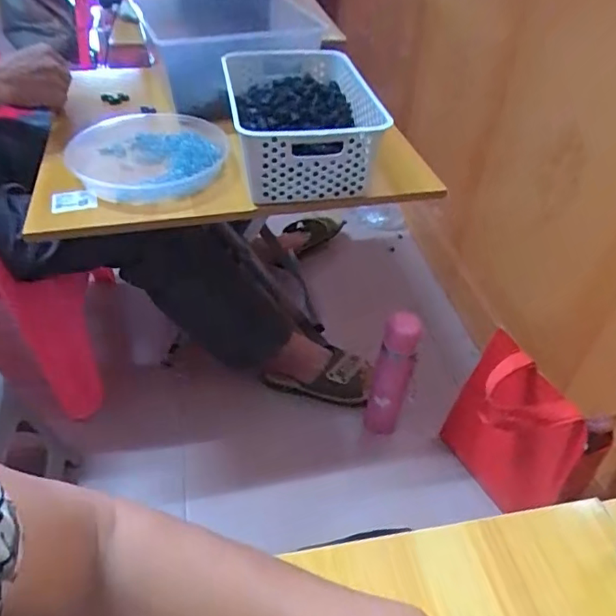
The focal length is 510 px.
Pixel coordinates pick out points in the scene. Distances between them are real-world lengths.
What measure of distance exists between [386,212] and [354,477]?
78.6 centimetres

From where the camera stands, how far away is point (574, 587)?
1.222 feet

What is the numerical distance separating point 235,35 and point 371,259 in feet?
2.65

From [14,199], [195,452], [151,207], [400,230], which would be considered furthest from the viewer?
[400,230]

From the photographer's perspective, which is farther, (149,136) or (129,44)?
(129,44)

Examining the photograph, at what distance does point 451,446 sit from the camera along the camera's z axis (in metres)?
0.99

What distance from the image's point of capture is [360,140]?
2.101 feet

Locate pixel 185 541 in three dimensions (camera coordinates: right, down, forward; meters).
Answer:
(-0.070, 0.134, 0.294)

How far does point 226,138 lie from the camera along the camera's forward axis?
863 millimetres

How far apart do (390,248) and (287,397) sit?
1.963 feet

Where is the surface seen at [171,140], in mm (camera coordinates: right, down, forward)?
(-209, -258, 786)

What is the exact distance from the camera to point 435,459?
3.231 feet

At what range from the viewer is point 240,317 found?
111.1 cm

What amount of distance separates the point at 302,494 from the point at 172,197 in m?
0.62

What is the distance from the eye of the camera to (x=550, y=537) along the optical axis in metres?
0.39

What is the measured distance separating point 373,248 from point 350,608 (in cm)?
125.5

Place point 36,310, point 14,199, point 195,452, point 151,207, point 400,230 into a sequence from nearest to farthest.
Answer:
point 151,207, point 14,199, point 195,452, point 36,310, point 400,230

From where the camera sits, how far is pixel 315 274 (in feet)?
4.93

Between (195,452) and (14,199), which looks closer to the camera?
(14,199)

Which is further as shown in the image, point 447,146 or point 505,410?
point 447,146

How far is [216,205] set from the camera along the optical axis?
2.365ft

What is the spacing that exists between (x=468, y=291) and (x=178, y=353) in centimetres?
69.9

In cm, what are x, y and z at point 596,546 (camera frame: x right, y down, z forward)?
(21.4, 17.7, 38.0)
